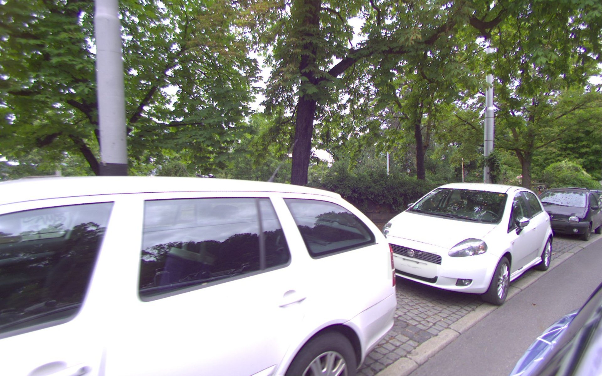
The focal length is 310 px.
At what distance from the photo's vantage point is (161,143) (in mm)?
8044

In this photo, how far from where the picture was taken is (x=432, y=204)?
5.09m

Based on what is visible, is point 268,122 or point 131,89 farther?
point 268,122

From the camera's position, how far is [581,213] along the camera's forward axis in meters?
8.86

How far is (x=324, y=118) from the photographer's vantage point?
11205 mm

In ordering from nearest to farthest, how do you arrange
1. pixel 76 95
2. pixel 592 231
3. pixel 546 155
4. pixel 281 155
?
pixel 76 95
pixel 592 231
pixel 281 155
pixel 546 155

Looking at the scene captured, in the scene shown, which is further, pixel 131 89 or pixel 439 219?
pixel 439 219

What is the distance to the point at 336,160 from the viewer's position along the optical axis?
42.1 m

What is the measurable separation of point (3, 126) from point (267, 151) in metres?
7.99

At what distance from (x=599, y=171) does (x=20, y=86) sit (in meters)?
34.0

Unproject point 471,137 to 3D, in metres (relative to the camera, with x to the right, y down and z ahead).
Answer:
(10.92, -2.83, 19.50)

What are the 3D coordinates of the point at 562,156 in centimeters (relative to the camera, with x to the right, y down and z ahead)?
(2136, -219, 2506)

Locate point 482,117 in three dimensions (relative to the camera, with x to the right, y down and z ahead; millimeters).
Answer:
(10344, -3590, 17393)

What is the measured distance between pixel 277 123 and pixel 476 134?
43.4 feet

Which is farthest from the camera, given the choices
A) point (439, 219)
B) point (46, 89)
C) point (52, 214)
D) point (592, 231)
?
point (592, 231)

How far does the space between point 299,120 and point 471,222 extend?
5.44m

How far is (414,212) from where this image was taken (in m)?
4.84

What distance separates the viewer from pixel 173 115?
928 cm

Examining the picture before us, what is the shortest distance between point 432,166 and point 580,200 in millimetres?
47741

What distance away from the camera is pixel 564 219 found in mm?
9051

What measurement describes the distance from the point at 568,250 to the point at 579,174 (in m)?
17.4

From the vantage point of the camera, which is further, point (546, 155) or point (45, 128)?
point (546, 155)

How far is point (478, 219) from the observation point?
4.23 m
